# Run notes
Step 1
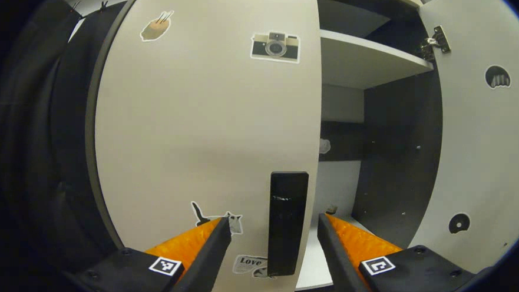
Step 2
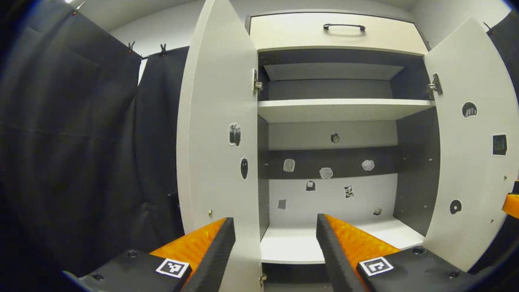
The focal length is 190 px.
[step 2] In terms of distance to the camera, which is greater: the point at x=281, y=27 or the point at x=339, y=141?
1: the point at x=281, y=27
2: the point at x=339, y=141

2

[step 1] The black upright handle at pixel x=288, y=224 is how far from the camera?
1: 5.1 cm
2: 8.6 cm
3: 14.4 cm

3

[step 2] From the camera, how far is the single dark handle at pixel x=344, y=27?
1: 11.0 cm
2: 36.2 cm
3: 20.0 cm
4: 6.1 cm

2

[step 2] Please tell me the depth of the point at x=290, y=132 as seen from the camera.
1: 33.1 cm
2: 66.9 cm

2

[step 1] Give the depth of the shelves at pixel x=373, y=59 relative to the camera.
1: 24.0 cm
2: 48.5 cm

1

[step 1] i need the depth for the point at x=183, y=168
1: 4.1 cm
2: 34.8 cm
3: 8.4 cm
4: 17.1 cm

4

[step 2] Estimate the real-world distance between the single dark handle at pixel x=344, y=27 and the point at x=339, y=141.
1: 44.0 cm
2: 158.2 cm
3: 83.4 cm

1

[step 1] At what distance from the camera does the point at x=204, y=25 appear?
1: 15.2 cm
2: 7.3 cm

1

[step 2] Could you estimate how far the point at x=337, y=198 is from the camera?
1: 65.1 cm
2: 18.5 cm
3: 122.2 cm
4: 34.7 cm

1

